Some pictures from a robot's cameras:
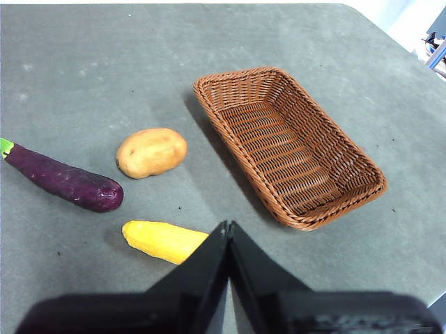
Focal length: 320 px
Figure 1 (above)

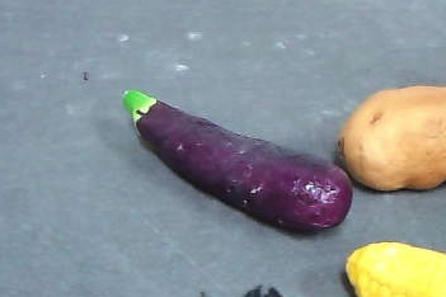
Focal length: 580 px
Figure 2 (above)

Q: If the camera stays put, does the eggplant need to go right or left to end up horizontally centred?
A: Left.
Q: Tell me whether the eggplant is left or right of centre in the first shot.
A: Left.
